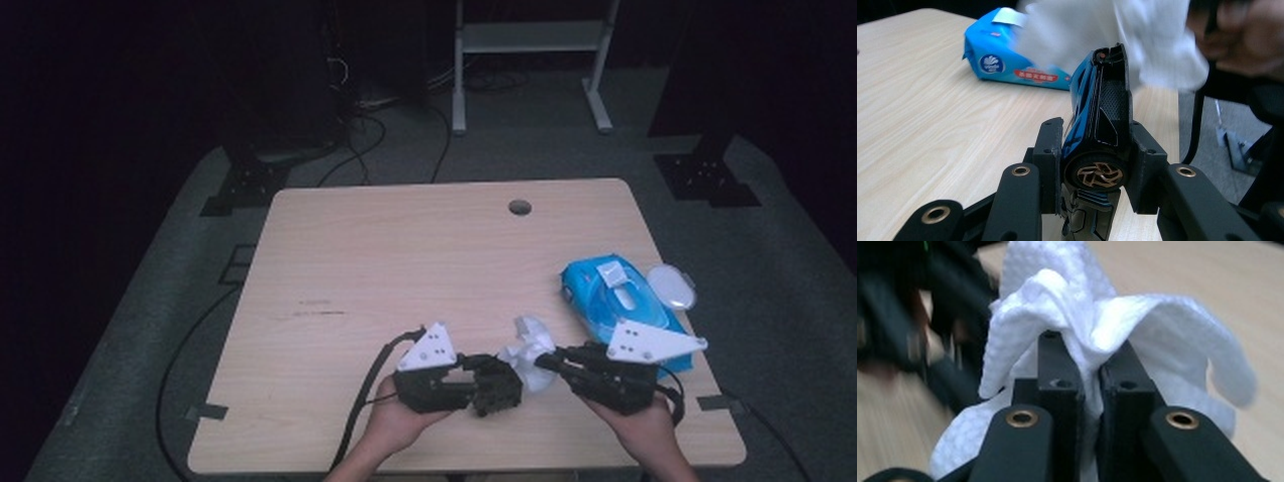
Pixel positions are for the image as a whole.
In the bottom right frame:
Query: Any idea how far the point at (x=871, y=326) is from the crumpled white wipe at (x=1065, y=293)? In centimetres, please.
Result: about 10.8 cm
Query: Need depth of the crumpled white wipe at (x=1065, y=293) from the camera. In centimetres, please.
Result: about 8.9 cm
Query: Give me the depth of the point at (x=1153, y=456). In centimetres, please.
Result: about 6.9 cm
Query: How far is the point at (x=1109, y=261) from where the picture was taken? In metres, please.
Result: about 0.544 m
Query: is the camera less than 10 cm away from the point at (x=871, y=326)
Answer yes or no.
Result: no
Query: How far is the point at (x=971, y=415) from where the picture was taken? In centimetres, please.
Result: about 9.0 cm
